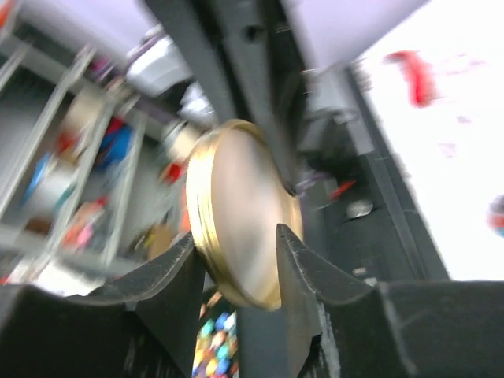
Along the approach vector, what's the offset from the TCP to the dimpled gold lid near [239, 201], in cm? 0.7 cm.
